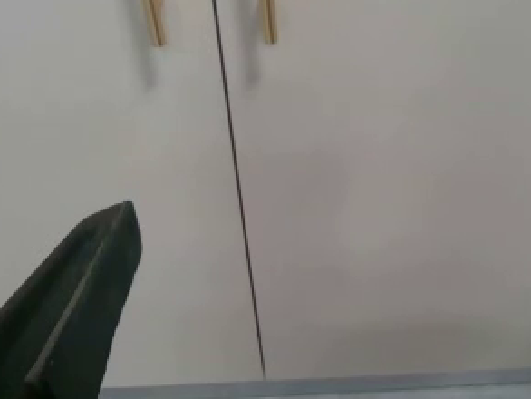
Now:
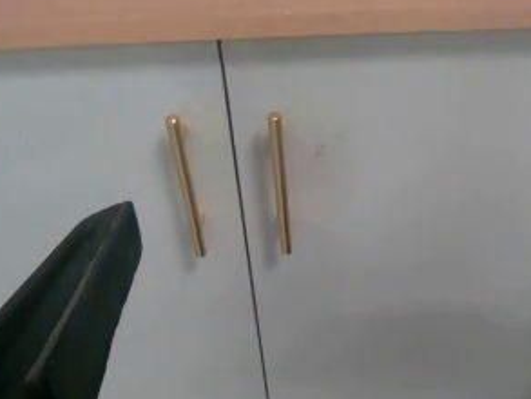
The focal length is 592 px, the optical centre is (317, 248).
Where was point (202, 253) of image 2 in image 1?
[160, 42]
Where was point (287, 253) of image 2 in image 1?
[270, 45]
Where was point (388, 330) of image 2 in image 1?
[398, 188]
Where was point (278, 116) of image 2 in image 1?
out of view
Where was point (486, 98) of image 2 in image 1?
out of view
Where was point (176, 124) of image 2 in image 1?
out of view
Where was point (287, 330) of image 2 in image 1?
[274, 185]
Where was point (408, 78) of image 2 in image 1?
out of view
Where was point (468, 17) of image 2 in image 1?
out of view
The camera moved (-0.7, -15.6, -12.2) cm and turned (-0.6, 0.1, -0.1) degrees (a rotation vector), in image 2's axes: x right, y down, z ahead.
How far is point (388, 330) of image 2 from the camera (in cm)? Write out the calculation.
Same point in image 1: (398, 188)
Lens distortion: small
Corrected for the turn = (398, 188) rotated by (0.6, -0.1, 0.1) degrees = (397, 182)
Disparity in y = 182 - 330 = -148 px
Pixels from centre = 182 - 248 = -66 px
Depth = (focal length * move down - pixels from centre * move ahead) / disparity = (592 * (-15.6) - (-66) * (-12.2)) / (-148) = (-9235.2 - 805.2) / (-148) = -10040.4 / (-148) = 67.8 cm
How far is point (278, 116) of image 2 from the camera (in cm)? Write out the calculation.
Same point in image 1: out of view, so can't triangulate
Depth ~ 46.7 cm
